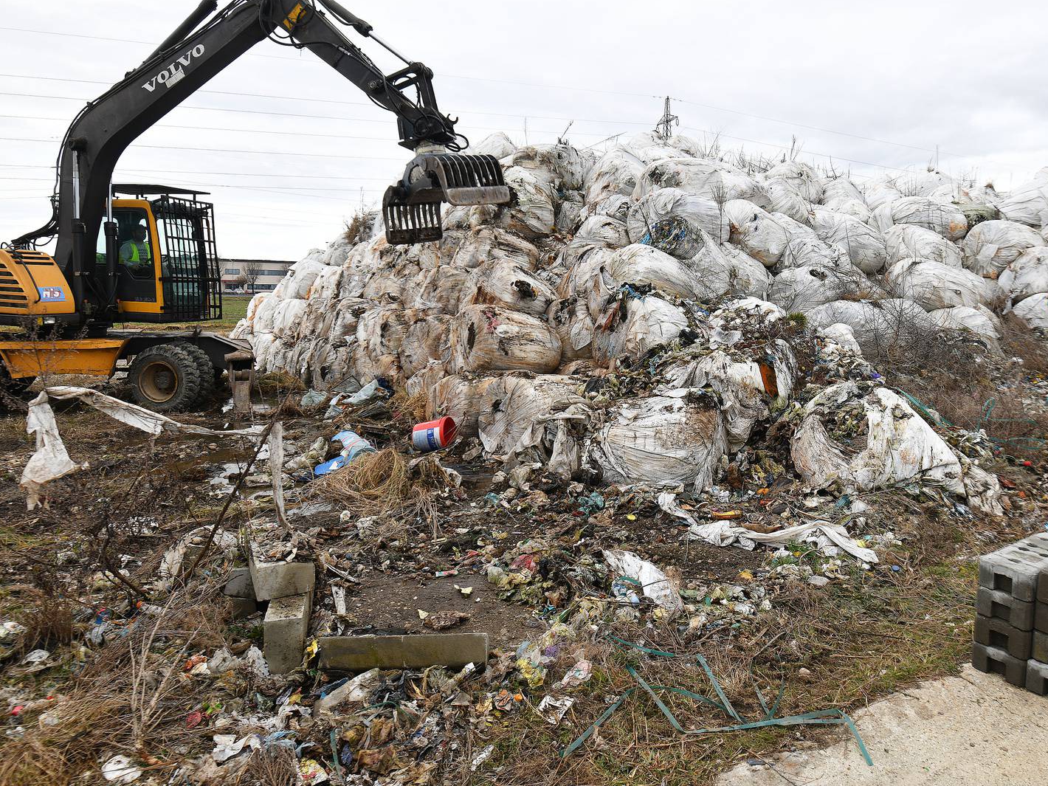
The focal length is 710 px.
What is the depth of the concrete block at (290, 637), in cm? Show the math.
Edge pixels: (290, 596), (278, 674)
Physical size ≈ 31.2 cm
Apparent size = √((290 - 278)² + (674 - 596)²) = 79 px
Depth = focal length × physical size / apparent size = 710 × 31.2 / 79 = 280.4 cm
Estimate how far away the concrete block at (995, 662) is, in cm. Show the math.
Edge pixels: (971, 651), (1026, 674)
Physical size ≈ 23.0 cm
Apparent size = √((1026 - 971)² + (674 - 651)²) = 60 px
Depth = focal length × physical size / apparent size = 710 × 23.0 / 60 = 272.2 cm
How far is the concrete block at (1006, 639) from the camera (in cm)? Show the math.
Edge pixels: (974, 625), (1030, 647)
Physical size ≈ 23.3 cm
Apparent size = √((1030 - 974)² + (647 - 625)²) = 60 px
Depth = focal length × physical size / apparent size = 710 × 23.3 / 60 = 275.7 cm
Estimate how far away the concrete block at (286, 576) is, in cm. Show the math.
Edge pixels: (251, 579), (315, 579)
Physical size ≈ 27.9 cm
Apparent size = 315 - 251 = 64 px
Depth = focal length × physical size / apparent size = 710 × 27.9 / 64 = 309.5 cm
